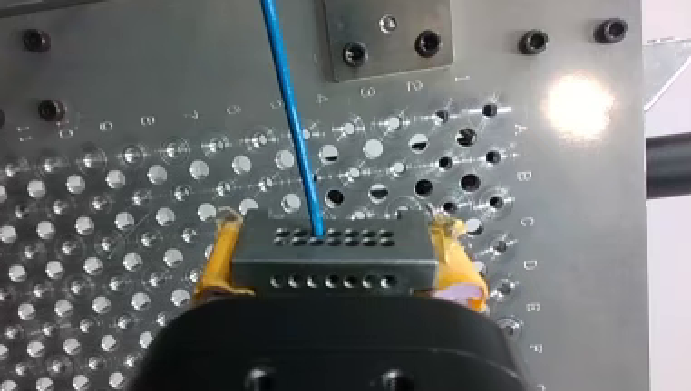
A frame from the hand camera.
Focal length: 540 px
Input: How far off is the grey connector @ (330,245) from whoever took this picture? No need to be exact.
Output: 12 cm.
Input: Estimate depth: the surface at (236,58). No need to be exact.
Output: 25 cm.
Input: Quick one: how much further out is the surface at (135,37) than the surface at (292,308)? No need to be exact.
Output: 16 cm.
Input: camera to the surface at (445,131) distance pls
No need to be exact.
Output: 25 cm.
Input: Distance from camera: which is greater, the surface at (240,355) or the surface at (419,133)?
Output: The surface at (419,133).
